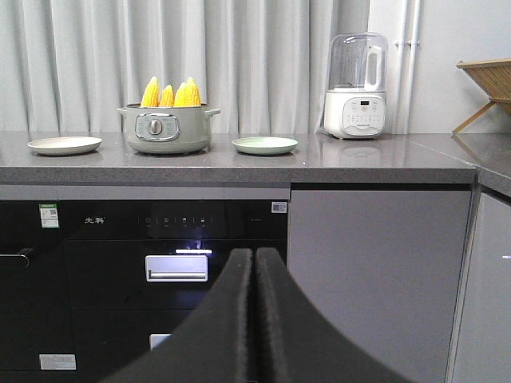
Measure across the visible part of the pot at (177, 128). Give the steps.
Real size ~ 24.0 cm
Opposite edges: (123, 128), (210, 129)
Apparent size = sqrt((210 - 123)**2 + (129 - 128)**2) = 87 px
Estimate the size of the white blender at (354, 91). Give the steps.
Real size ~ 35.9 cm
Opposite edges: (354, 138), (356, 34)
Apparent size = sqrt((356 - 354)**2 + (138 - 34)**2) = 104 px
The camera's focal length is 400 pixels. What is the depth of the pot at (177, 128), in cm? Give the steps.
Depth = focal length * real size / apparent size = 400 * 24.0 / 87 = 110.3 cm
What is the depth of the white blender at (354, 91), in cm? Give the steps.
Depth = focal length * real size / apparent size = 400 * 35.9 / 104 = 138.1 cm
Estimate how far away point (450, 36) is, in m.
1.491
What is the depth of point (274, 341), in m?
0.071
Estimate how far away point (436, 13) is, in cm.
147.1
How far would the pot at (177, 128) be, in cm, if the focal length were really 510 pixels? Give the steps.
Depth = focal length * real size / apparent size = 510 * 24.0 / 87 = 140.7 cm
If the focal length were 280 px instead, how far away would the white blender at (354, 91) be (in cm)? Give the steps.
Depth = focal length * real size / apparent size = 280 * 35.9 / 104 = 96.7 cm
